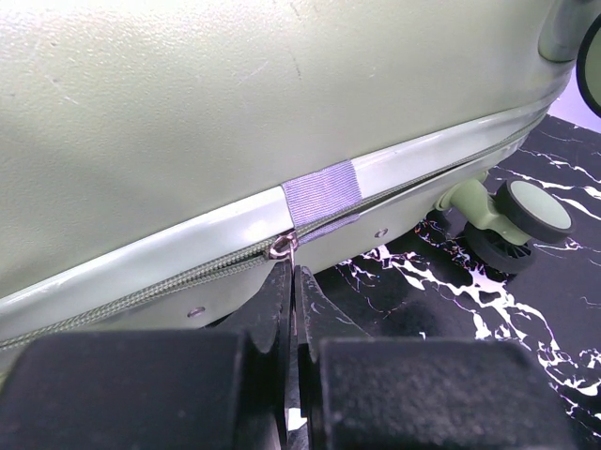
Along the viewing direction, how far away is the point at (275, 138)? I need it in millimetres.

The distance from the camera to the point at (275, 138) is 119mm.

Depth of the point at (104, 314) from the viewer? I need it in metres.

The distance between the lens and the point at (104, 314) is 0.127m.

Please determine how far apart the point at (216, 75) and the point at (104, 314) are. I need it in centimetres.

The distance of the point at (216, 75) from the point at (104, 314) is about 9.0cm.

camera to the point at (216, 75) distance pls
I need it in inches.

In camera coordinates, the point at (216, 75) has a depth of 3.8in.

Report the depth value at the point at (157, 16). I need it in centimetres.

The estimated depth of the point at (157, 16) from the camera is 8.3cm.

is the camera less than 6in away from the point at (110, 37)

Yes

